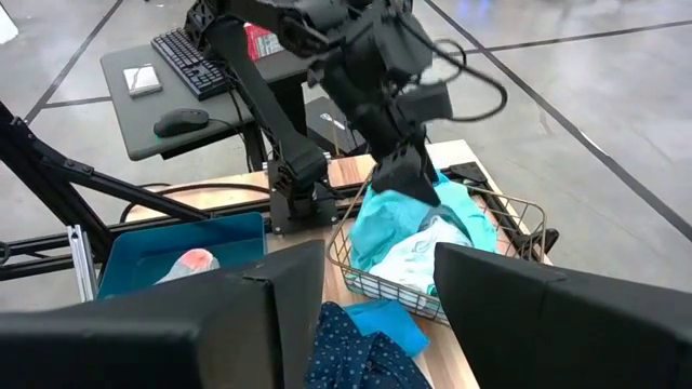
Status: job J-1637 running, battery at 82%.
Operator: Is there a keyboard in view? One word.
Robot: Yes
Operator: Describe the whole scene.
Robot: A black robot arm hangs over a wire basket holding turquoise and white cloths on a wooden work surface, with a teal tray to the left and a dark blue patterned cloth in front. Behind it, a keyboard and mouse sit on a dark desk, and the floor is grey with dark lines. Two dark gripper jaws fill the bottom of the view.
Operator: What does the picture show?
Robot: A robot arm reaches over a wire basket of cloths on a wooden table, seen from between the jaws of another gripper.
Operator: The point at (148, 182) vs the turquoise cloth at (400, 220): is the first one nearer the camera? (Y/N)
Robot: N
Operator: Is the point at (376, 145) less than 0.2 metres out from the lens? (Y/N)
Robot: N
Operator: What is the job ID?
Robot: J-1637
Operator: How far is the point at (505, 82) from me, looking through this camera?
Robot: 2.80 metres
